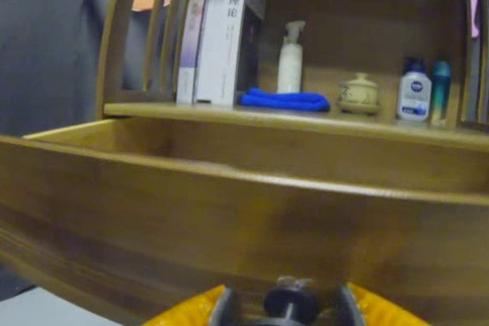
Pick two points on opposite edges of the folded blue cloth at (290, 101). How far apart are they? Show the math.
True span: about 14.3 cm
Opposite edges: (240, 98), (329, 105)
Span in pixels = sqrt((329 - 240)^2 + (105 - 98)^2) = 89 px
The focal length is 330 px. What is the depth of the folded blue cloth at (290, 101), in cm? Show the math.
Depth = focal length * true span / span in pixels = 330 * 14.3 / 89 = 53.0 cm
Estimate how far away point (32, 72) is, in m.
0.74
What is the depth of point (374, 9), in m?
0.59
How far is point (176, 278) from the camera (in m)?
0.15
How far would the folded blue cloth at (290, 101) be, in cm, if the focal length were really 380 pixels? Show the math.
Depth = focal length * true span / span in pixels = 380 * 14.3 / 89 = 61.1 cm
